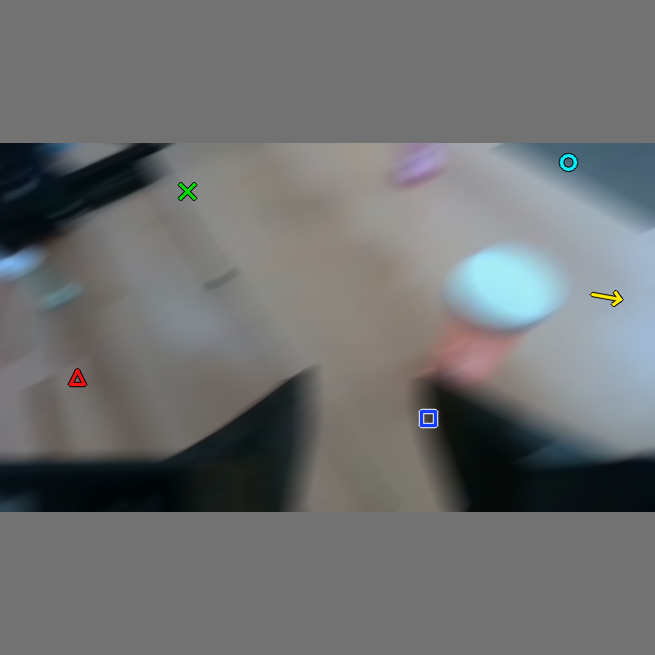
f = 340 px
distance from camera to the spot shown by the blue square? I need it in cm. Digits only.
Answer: 9.9
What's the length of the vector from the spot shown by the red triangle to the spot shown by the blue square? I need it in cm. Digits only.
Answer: 35.8
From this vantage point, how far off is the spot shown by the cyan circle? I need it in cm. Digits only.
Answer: 162.2
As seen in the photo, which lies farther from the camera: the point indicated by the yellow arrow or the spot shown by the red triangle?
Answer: spot shown by the red triangle
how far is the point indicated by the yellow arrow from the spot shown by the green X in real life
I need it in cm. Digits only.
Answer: 24.9
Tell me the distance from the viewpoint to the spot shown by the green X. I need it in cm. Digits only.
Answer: 22.5
